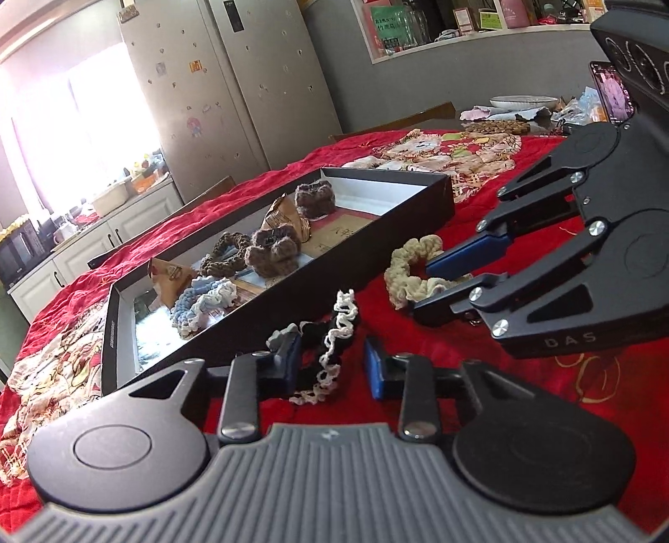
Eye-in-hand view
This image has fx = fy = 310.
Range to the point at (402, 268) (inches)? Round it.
About 8 in.
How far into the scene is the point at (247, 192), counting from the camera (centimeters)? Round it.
About 59 cm.
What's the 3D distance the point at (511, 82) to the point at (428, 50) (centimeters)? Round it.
About 38 cm.
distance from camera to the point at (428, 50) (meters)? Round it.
About 0.96 m.
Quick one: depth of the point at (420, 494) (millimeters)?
About 40 mm.
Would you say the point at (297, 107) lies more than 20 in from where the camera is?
Yep.
